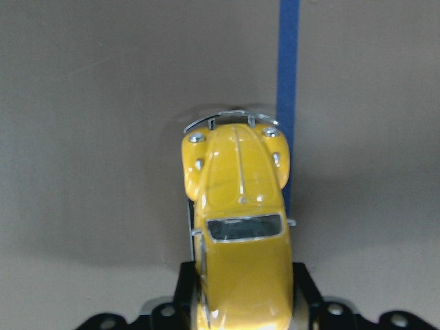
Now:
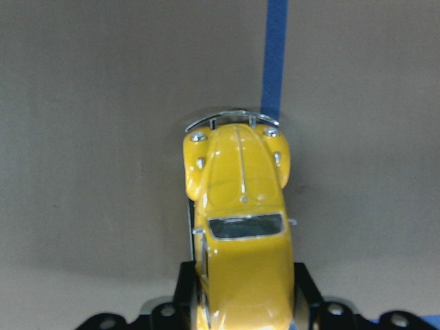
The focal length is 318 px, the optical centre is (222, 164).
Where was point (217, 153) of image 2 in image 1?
moved
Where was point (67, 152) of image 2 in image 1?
[91, 250]
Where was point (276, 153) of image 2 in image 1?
moved
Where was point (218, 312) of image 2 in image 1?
moved
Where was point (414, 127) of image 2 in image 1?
[406, 205]
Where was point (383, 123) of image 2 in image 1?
[378, 203]
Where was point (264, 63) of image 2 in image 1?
hidden
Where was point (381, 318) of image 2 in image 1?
on the gripper
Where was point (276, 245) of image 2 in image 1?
moved
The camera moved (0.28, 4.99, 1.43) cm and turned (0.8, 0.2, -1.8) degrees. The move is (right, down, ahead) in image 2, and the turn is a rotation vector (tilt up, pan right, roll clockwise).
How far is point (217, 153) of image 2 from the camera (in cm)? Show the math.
Match in image 1: it moved, so can't triangulate
Depth by eye ≈ 13.6 cm
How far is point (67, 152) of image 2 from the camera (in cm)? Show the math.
Match in image 1: (91, 250)
Lens distortion: small
With the camera's turn undone = (91, 250) rotated by (-0.8, -0.2, 1.8) degrees = (86, 251)
Parallax in y = 251 - 152 = 99 px
Pixels from centre = 251 - 164 = 87 px
Depth = (focal length × move down - pixels from centre × move ahead) / parallax = (318 × 4.99 - 87 × 1.43) / 99 = (1586.82 - 124.41) / 99 = 1462.41 / 99 = 14.8 cm
